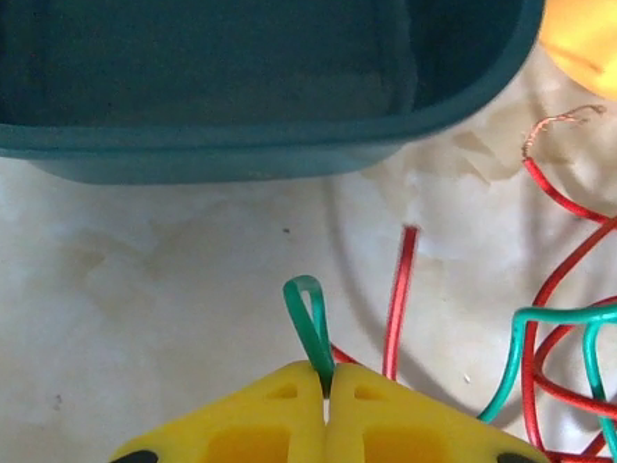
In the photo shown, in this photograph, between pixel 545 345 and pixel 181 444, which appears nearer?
pixel 181 444

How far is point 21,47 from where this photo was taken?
0.171m

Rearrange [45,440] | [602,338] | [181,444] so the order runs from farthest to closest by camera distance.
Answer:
[602,338]
[45,440]
[181,444]

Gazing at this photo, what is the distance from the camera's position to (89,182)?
0.170m

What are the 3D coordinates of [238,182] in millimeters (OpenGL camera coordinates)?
(-23, 16, -178)

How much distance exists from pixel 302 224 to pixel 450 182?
0.054 m

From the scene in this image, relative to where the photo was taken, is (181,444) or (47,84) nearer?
(181,444)

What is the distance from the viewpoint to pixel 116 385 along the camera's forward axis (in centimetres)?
16.1

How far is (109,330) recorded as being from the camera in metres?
0.164

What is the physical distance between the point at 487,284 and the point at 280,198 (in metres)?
0.074

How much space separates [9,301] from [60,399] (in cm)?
3.3

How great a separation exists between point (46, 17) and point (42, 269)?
8.3 centimetres

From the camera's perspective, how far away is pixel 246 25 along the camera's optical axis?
187 millimetres

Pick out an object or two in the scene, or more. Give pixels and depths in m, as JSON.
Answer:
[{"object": "dark teal plastic tub", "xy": [234, 143], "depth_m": 0.114}]

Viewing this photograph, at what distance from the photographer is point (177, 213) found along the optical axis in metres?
0.173

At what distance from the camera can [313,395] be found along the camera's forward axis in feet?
0.265

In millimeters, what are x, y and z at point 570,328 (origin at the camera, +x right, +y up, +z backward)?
(86, -32, -178)

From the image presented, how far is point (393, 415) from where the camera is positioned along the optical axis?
75mm
